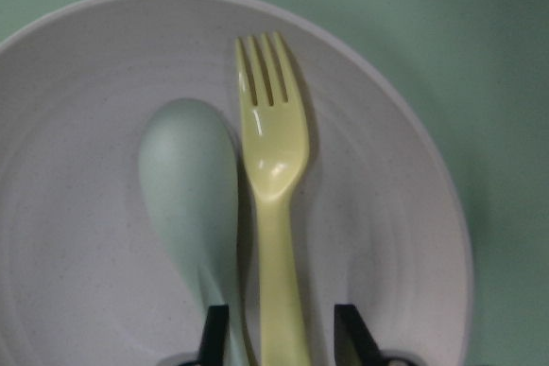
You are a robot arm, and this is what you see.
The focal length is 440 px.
Going by the photo, to move the plate at pixel <64, 292> to where the spoon at pixel <188, 181> is, would you go right or left? Return JSON.
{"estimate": "right"}
The direction from the plate at pixel <64, 292> to the fork at pixel <272, 114> in the image: down or up? Return JSON.
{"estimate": "up"}
If the plate at pixel <64, 292> were slid to the spoon at pixel <188, 181>, which way would it move in the image, down or up? Return JSON.
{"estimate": "up"}
would the gripper's fingertips end up beyond the plate at pixel <64, 292> after going 0.04 m forward? Return JSON.
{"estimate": true}
